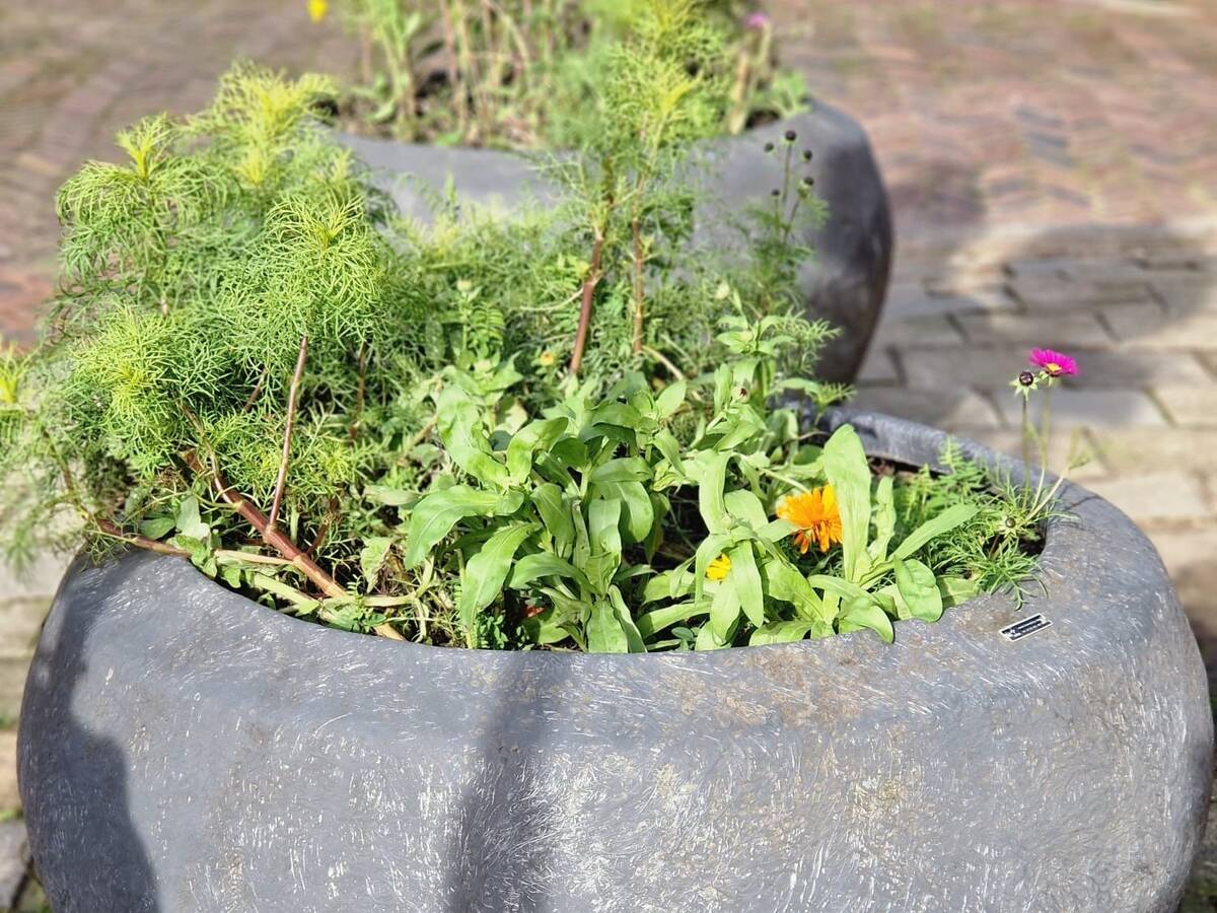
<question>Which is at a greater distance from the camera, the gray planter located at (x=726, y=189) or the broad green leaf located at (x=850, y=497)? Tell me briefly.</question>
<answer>Looks like the gray planter.</answer>
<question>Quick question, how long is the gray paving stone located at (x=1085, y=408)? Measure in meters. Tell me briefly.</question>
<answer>0.22 m end to end.</answer>
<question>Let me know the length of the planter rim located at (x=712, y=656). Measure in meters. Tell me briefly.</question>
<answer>around 0.67 m</answer>
